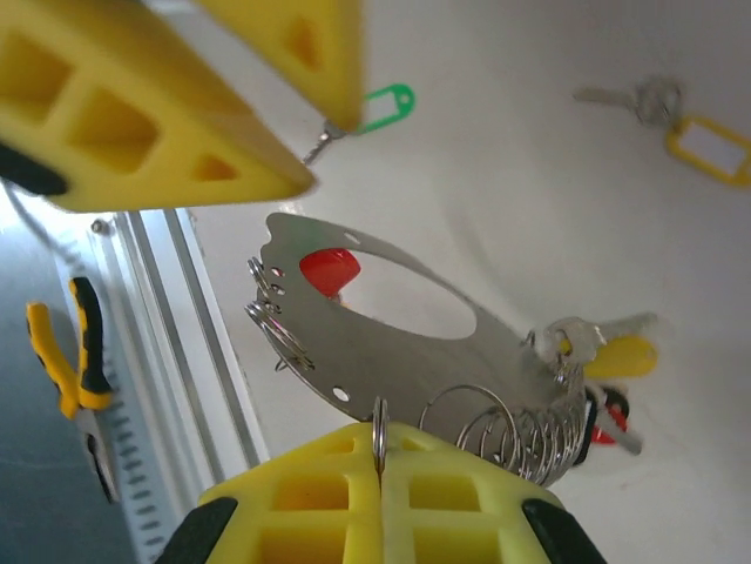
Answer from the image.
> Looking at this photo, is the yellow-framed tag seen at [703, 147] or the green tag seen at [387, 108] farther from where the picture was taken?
Farther: the green tag
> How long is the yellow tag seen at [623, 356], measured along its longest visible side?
It's about 1.2 inches long.
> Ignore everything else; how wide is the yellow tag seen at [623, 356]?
Something like 0.8 inches.
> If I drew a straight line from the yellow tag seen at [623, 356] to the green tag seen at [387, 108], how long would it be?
Around 7.7 inches, point to point.
